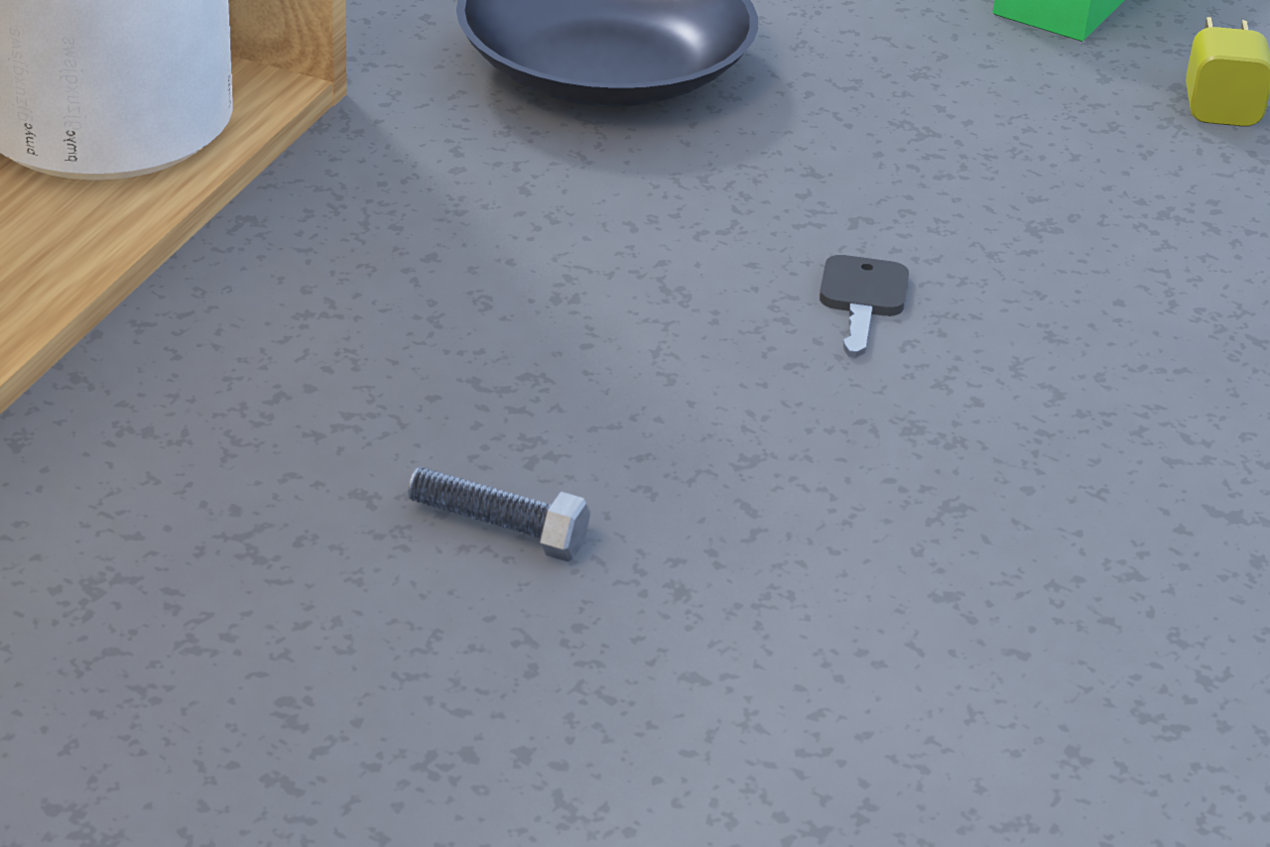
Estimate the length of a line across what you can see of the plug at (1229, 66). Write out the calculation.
Actual size ≈ 3.4 cm
Edges: (1224, 124), (1233, 28)
Apparent size = √((1233 - 1224)² + (124 - 28)²) = 96 px
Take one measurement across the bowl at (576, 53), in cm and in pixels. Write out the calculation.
Actual size ≈ 9.0 cm
Edges: (481, 53), (743, 53)
Apparent size = 743 - 481 = 262 px
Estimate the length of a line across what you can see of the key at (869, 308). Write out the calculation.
Actual size ≈ 2.5 cm
Edges: (820, 301), (900, 313)
Apparent size = √((900 - 820)² + (313 - 301)²) = 81 px
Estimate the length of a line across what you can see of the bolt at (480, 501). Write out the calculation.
Actual size ≈ 5.1 cm
Edges: (410, 480), (585, 533)
Apparent size = √((585 - 410)² + (533 - 480)²) = 183 px
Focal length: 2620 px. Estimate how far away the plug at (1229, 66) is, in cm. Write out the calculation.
Distance = focal length × actual size / apparent size = 2620 × 3.4 / 96 = 92.8 cm
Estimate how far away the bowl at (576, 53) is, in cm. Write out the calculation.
Distance = focal length × actual size / apparent size = 2620 × 9.0 / 262 = 90.0 cm
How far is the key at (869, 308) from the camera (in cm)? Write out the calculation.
Distance = focal length × actual size / apparent size = 2620 × 2.5 / 81 = 80.9 cm
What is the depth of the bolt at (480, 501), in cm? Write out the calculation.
Distance = focal length × actual size / apparent size = 2620 × 5.1 / 183 = 73.0 cm
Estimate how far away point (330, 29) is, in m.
0.883
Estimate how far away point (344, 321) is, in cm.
79.5
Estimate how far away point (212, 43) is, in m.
0.830
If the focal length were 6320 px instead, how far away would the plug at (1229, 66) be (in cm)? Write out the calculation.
Distance = focal length × actual size / apparent size = 6320 × 3.4 / 96 = 223.8 cm
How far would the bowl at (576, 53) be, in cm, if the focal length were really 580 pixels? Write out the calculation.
Distance = focal length × actual size / apparent size = 580 × 9.0 / 262 = 19.9 cm
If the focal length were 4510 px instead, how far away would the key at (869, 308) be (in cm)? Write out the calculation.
Distance = focal length × actual size / apparent size = 4510 × 2.5 / 81 = 139.2 cm
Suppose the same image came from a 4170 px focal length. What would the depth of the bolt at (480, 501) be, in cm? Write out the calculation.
Distance = focal length × actual size / apparent size = 4170 × 5.1 / 183 = 116.2 cm
